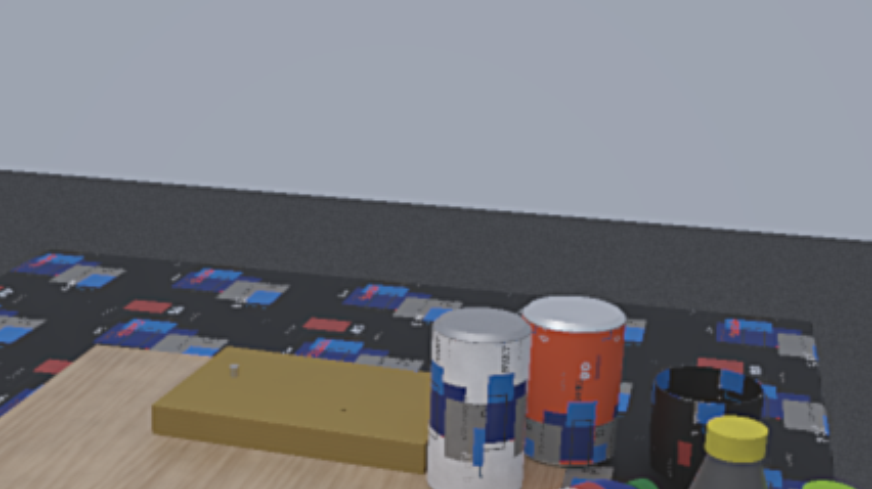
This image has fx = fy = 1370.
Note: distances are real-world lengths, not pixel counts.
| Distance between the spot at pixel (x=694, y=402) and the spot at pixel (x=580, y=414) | 0.08 metres |
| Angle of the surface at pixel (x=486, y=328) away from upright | 88° |
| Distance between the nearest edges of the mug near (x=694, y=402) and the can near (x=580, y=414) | 0.02 metres |
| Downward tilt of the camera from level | 15° |
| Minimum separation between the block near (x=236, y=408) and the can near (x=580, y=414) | 0.05 metres |
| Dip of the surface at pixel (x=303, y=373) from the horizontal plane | 0° |
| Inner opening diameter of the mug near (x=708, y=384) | 0.08 metres |
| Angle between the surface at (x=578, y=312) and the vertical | 90° |
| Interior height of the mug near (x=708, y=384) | 0.06 metres |
